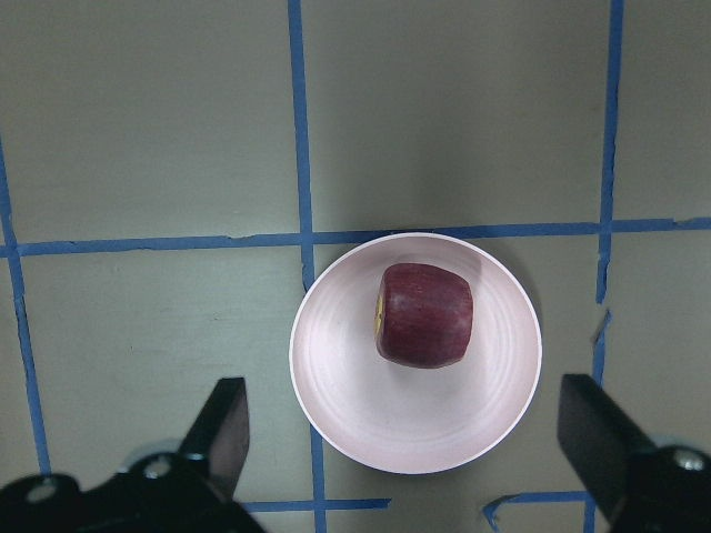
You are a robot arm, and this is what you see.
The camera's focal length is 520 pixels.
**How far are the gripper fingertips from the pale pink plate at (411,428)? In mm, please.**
About 297 mm.

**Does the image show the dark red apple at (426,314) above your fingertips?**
Yes.

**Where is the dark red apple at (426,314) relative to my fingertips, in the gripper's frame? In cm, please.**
It's 2.5 cm right, 3.4 cm down and 18.6 cm forward.

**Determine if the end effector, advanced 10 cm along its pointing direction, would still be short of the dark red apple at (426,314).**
Yes.

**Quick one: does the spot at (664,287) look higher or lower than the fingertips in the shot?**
The spot at (664,287) is higher in the shot.

